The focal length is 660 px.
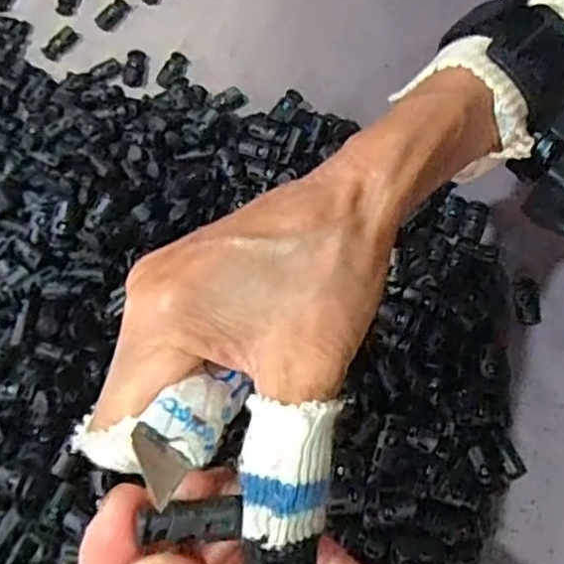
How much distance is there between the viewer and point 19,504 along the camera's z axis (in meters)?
0.37

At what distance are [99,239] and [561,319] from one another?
27.5 cm

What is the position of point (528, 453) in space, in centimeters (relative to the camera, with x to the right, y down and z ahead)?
(14.1, 9.5, 38.0)

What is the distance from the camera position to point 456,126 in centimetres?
22.2

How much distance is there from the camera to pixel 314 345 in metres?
0.19

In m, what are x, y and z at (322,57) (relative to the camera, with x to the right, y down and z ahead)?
(0.030, -0.167, 0.471)

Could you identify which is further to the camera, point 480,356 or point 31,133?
point 31,133

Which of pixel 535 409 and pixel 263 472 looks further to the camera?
pixel 535 409

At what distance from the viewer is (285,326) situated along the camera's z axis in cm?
19.3

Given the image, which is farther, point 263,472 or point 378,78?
point 378,78

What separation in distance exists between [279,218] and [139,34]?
356 millimetres

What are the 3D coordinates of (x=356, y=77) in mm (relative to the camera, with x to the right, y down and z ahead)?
(54, -148, 460)

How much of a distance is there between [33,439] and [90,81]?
0.24 meters

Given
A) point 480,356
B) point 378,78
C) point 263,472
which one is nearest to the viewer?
point 263,472

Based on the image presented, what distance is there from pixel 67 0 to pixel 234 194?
0.732 feet

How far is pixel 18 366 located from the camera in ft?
1.32

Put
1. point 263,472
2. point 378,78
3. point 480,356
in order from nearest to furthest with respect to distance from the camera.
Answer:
point 263,472
point 480,356
point 378,78

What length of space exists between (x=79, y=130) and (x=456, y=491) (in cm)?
31.7

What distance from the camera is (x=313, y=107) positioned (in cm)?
46.1

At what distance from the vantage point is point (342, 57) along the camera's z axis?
469mm

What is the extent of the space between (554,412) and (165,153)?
0.945 feet

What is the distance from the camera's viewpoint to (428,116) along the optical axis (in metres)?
0.22

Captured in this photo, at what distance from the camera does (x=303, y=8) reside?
0.49m
